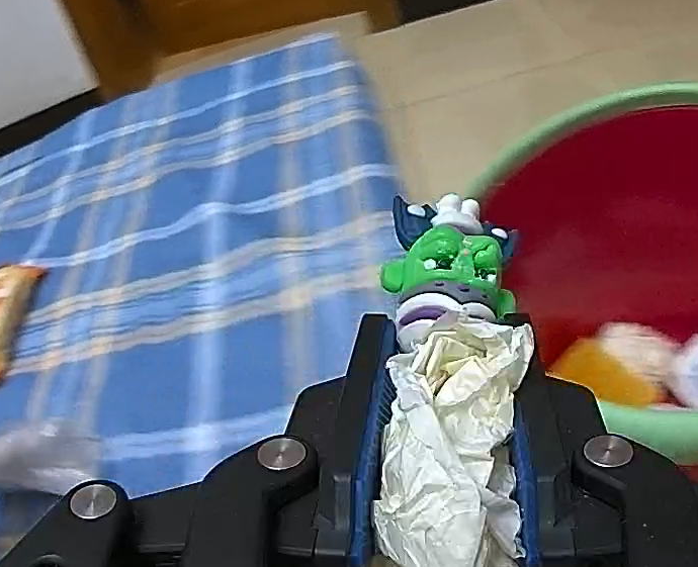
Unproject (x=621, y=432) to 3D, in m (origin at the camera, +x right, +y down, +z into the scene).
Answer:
(0.095, 0.057, 0.207)

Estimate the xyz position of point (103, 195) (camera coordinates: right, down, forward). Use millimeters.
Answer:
(-178, -56, 425)

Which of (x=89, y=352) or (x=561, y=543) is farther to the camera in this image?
(x=89, y=352)

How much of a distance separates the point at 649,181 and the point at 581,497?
35.0 centimetres

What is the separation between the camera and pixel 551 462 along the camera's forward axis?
3.05 inches

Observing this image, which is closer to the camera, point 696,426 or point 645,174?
point 696,426

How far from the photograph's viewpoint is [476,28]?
1.616 meters

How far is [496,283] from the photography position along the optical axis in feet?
0.410

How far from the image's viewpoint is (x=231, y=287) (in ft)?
1.036

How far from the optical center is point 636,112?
1.132ft

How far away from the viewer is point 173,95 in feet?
1.649

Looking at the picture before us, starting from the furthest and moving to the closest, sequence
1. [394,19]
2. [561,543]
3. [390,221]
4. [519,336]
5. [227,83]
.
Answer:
[394,19]
[227,83]
[390,221]
[519,336]
[561,543]

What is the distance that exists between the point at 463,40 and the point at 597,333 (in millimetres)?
1320

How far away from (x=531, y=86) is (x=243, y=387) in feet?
4.179

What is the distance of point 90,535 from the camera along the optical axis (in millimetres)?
70

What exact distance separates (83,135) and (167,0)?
68.84 inches

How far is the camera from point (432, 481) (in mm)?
80
